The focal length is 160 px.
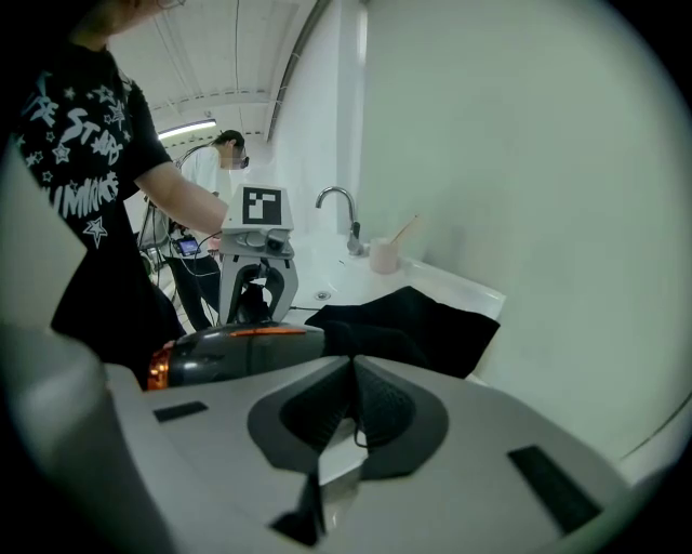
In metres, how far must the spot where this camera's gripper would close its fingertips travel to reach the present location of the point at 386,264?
0.393

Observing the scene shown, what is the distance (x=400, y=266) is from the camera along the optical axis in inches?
19.15

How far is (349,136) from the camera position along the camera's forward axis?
67.4cm

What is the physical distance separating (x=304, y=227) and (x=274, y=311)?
1234mm

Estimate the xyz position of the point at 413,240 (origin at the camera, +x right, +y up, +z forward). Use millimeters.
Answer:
(251, 137, 602)

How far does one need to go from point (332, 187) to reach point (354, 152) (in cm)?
37.7

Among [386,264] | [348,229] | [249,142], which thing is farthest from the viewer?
[249,142]

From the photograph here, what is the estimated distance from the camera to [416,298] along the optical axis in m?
0.358

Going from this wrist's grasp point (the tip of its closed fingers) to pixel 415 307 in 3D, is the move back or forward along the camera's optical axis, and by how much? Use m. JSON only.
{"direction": "forward", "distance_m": 0.223}

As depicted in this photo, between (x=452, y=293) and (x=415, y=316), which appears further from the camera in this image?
(x=452, y=293)

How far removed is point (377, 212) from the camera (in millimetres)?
740

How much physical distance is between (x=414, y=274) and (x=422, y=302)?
0.129m

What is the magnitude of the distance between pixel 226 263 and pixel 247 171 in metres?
1.448

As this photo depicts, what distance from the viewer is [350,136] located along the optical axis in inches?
26.61

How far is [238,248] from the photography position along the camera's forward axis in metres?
0.195

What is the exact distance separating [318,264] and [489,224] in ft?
2.309

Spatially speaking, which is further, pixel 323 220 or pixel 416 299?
pixel 323 220

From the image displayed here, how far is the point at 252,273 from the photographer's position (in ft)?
0.681

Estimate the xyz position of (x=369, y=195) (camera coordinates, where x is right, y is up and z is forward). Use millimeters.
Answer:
(101, 401, 759)

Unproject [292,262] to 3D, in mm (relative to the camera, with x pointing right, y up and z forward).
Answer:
(-85, 20, 236)

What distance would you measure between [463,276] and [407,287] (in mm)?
230

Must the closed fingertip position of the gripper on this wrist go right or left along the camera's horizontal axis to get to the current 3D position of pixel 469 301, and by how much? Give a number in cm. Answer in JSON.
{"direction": "right", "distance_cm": 28.8}

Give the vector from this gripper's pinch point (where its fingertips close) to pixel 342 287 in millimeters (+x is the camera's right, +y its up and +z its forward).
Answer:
(-19, 8, 530)

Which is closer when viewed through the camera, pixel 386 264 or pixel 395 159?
pixel 386 264

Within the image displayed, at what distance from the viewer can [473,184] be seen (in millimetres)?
372

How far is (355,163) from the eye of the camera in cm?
73.9

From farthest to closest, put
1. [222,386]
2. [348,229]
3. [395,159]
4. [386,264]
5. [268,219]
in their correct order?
[348,229]
[395,159]
[386,264]
[268,219]
[222,386]
